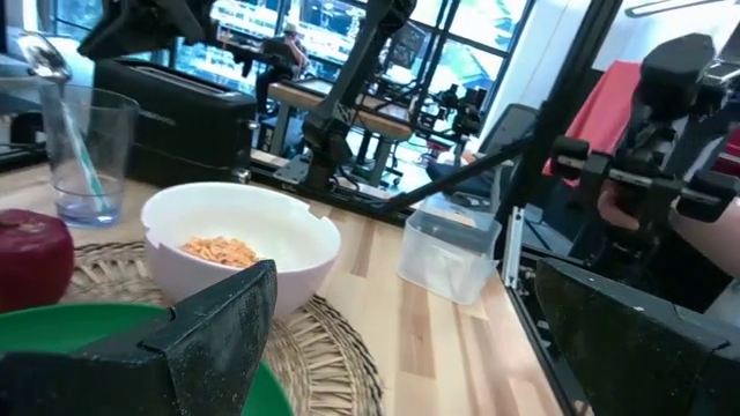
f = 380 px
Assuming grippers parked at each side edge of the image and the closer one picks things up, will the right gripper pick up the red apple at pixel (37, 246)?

no

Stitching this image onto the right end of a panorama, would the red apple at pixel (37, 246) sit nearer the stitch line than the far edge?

yes

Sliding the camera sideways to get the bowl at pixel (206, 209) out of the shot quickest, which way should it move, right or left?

right

